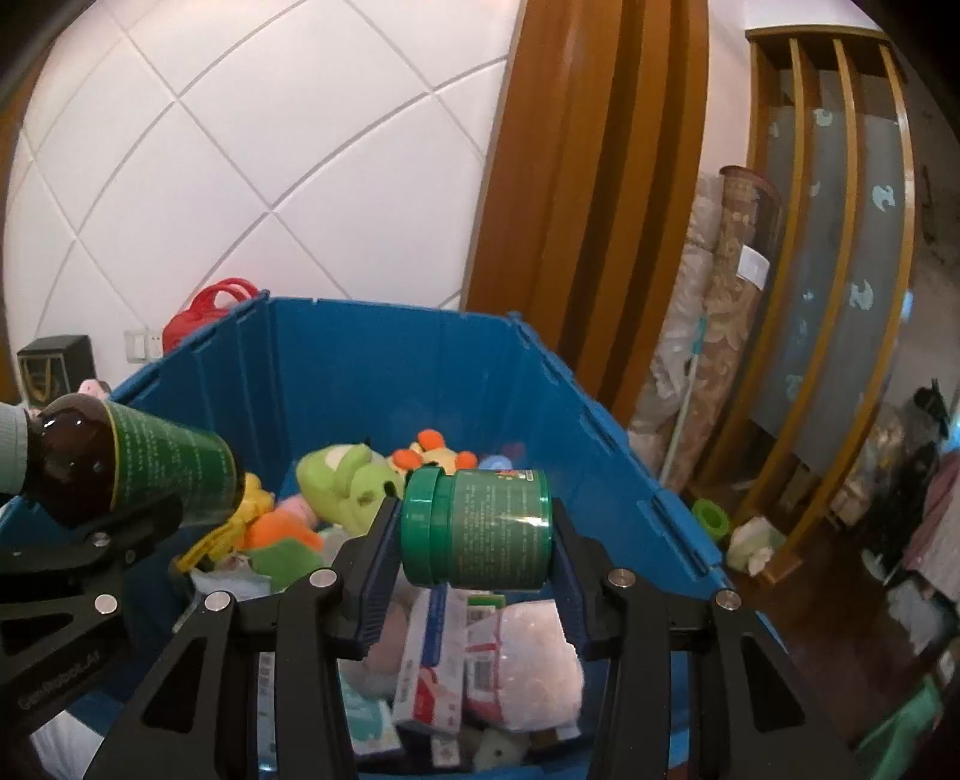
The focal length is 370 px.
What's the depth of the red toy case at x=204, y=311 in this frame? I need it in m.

0.558 m

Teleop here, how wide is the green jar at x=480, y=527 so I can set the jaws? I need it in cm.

4.3 cm

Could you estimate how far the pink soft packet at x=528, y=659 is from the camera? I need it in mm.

177 mm

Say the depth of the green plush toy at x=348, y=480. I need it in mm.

344 mm

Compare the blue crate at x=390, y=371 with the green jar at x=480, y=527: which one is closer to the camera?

the green jar

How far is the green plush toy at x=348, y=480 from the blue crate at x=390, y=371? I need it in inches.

9.9 in

